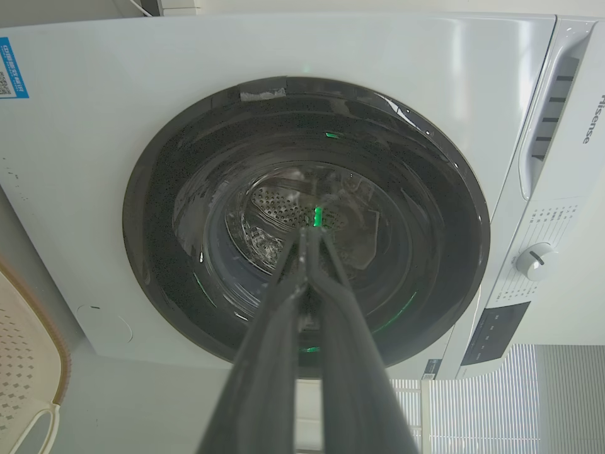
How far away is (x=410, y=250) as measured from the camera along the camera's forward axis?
0.44 m

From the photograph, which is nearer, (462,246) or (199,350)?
(462,246)

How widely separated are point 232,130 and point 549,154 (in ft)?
1.34

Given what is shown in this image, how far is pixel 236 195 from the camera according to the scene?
0.46 m

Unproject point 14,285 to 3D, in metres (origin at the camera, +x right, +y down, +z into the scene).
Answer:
(-0.362, 0.075, 0.392)

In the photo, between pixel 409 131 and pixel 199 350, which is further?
pixel 199 350

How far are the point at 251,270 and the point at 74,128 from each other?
33.0cm

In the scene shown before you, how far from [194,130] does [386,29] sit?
9.55 inches

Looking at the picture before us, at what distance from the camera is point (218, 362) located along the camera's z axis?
0.62 metres

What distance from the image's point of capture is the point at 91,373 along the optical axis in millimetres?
694

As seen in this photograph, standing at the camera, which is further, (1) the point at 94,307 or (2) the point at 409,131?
(1) the point at 94,307

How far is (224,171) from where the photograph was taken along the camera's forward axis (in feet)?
1.38

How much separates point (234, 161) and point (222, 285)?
22.5 cm

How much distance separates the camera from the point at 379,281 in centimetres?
49.9

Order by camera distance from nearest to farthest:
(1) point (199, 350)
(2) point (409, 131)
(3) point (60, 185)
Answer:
(2) point (409, 131), (3) point (60, 185), (1) point (199, 350)

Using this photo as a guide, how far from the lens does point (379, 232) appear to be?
467 millimetres

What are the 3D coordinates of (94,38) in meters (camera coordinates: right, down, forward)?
(-0.246, -0.223, 0.359)

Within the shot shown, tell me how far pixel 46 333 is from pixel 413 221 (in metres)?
0.53

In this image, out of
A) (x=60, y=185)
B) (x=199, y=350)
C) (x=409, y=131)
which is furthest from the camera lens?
(x=199, y=350)

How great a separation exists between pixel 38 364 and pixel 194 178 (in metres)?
0.36

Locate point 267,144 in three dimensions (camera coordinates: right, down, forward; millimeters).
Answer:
(-43, -102, 381)

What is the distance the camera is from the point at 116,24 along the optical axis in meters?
0.35

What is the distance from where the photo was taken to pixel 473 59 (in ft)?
1.06
